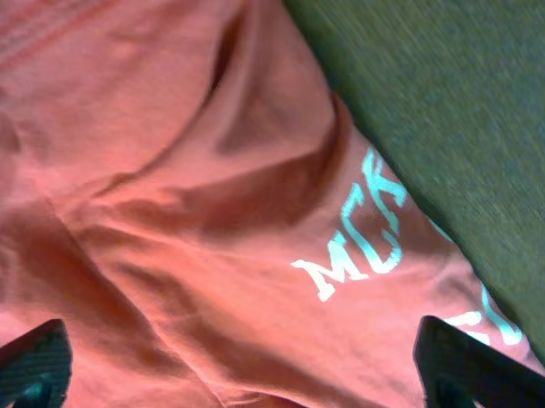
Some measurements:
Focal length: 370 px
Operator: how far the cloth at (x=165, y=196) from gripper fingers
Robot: It measures 0.08 metres.
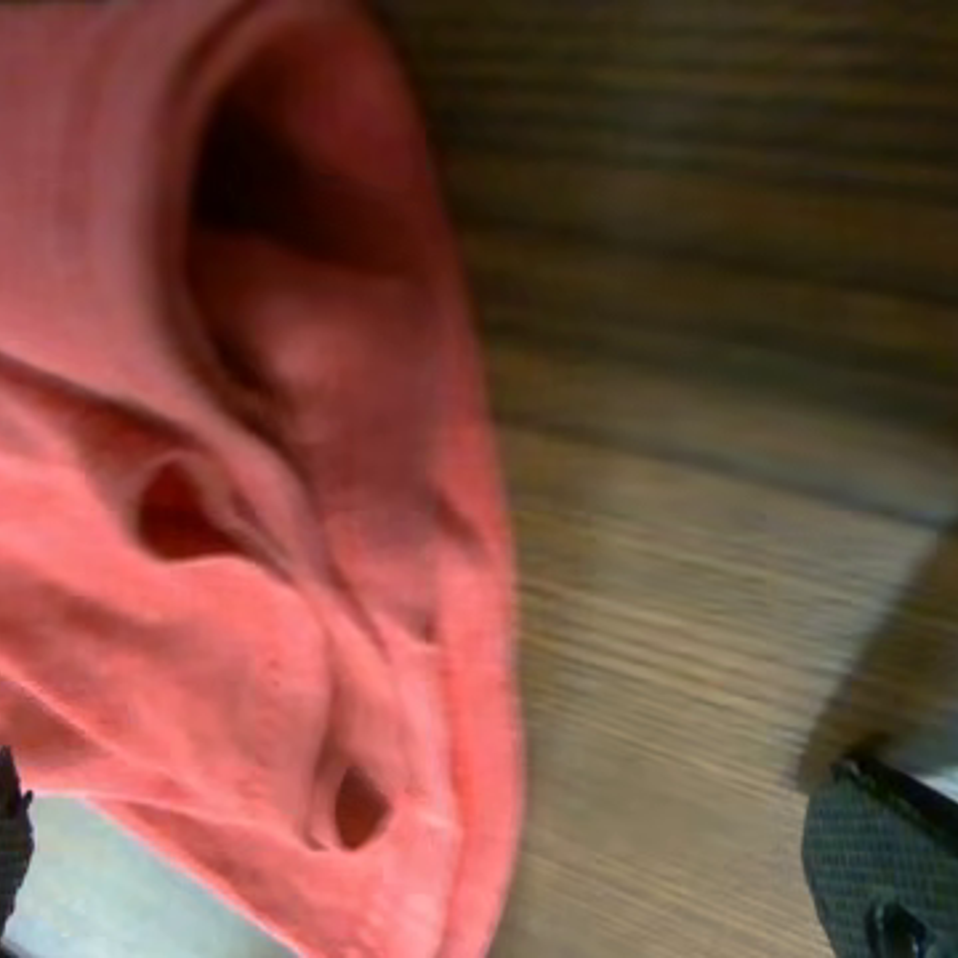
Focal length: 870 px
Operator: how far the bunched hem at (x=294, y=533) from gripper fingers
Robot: It measures 0.03 metres.
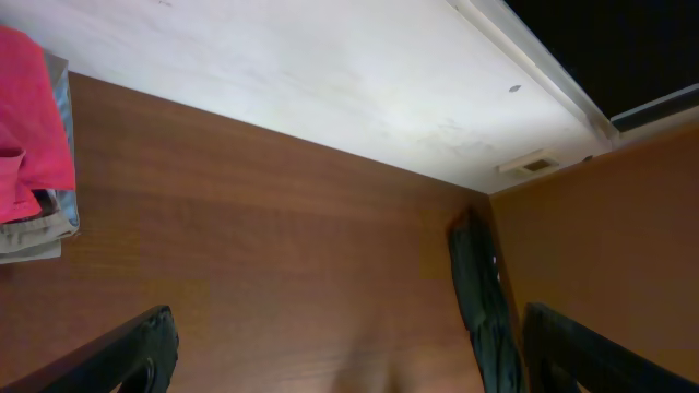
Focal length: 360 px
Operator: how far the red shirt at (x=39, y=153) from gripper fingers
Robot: It measures 0.37 metres.
